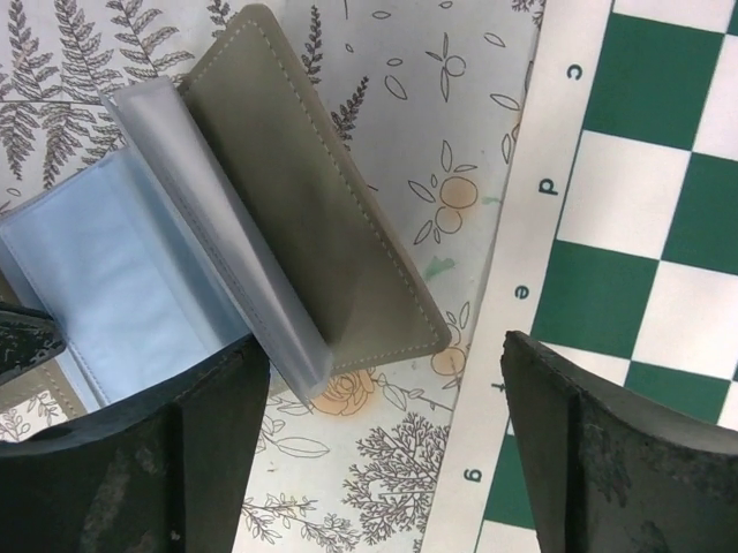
the point at <622, 432> range from camera = 7cm.
the point at <472, 128> range from camera = 17cm.
camera-to-point at <647, 73> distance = 16cm.
the point at <452, 423> z-depth = 18cm.
lens-to-point at <439, 146> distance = 17cm.
